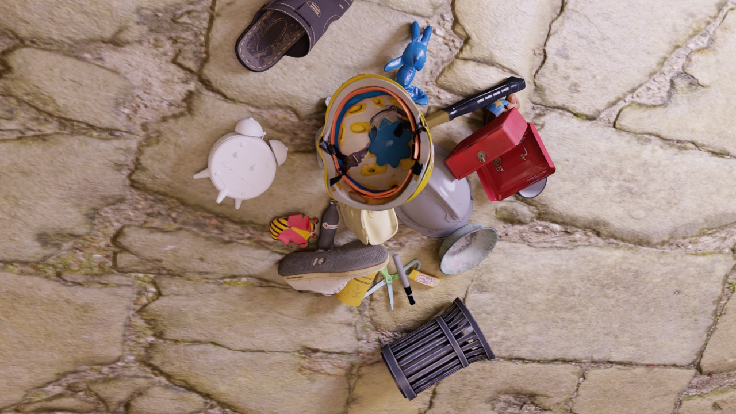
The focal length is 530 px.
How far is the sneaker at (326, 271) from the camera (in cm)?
110.4
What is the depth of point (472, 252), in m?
1.201
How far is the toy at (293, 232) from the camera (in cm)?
110.1
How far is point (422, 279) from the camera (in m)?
1.238
